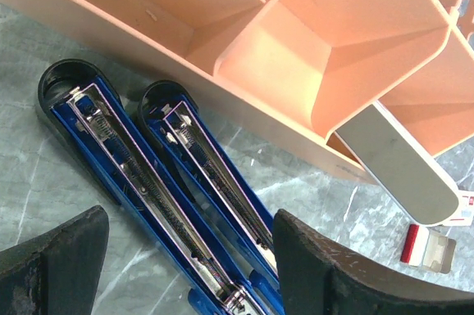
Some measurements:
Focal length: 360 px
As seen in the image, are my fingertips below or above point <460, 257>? In the image, the fingertips are above point <460, 257>.
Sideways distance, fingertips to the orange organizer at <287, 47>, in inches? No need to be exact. 2 in right, approximately.
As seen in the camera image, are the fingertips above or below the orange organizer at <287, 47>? The fingertips appear below the orange organizer at <287, 47> in the camera image.
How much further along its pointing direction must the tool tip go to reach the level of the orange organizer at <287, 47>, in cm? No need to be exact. 9 cm.
